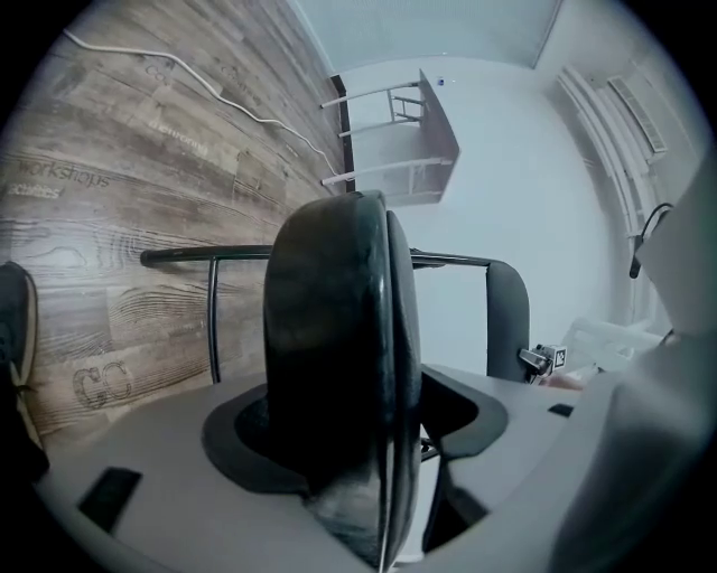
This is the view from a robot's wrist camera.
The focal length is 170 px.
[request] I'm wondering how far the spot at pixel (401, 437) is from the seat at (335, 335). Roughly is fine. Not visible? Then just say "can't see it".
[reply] Looks like 7 cm.
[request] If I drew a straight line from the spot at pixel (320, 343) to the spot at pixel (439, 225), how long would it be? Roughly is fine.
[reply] I'd say 144 cm.
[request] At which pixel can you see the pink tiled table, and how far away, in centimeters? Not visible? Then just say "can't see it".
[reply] can't see it
